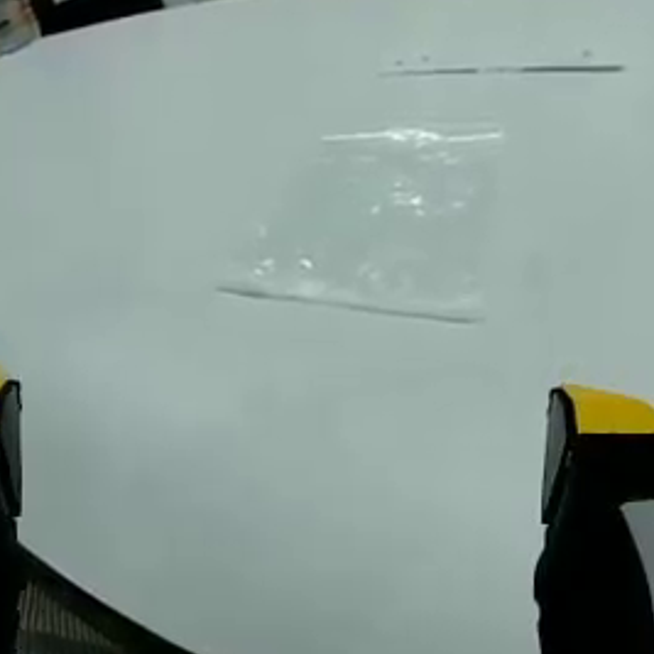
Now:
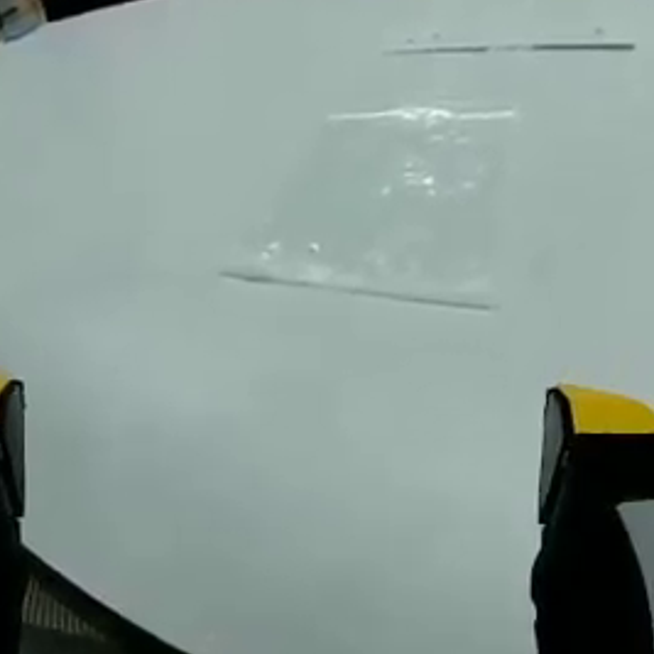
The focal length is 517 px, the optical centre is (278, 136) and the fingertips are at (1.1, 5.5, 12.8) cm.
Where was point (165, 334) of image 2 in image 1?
[160, 347]
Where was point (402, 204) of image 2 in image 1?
[392, 222]
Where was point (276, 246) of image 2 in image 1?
[269, 263]
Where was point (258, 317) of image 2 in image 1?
[251, 331]
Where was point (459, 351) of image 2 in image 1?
[451, 363]
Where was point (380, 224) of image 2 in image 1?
[372, 241]
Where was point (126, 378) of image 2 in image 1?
[121, 389]
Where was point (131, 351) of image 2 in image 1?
[126, 363]
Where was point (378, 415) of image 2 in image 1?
[372, 425]
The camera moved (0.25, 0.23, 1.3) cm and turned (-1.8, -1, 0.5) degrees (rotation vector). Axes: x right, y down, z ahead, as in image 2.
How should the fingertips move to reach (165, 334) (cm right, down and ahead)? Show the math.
In image 1: (160, 347)
Lens distortion: too large to triangulate
Estimated depth: about 29.1 cm
Right of the camera: about -6.8 cm
Down from the camera: about 11.9 cm
Offset = (right, down, depth) - fingertips = (-6.8, 11.9, 29.1) - (1.1, 5.5, 12.8) = (-7.9, 6.4, 16.3) cm
Would closing now pinch that exact spot? no
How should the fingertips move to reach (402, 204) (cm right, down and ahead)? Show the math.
In image 1: (392, 222)
Lens distortion: small
With the camera's turn undone = (392, 222) rotated by (1.8, 1, -0.5) degrees = (402, 205)
Disparity in y = 205 - 204 = 1 px, too small to triangulate
Estimated depth: about 34.7 cm
Right of the camera: about 8.6 cm
Down from the camera: about 4.7 cm
Offset = (right, down, depth) - fingertips = (8.6, 4.7, 34.7) - (1.1, 5.5, 12.8) = (7.5, -0.8, 21.9) cm
Would closing now pinch that exact spot? no
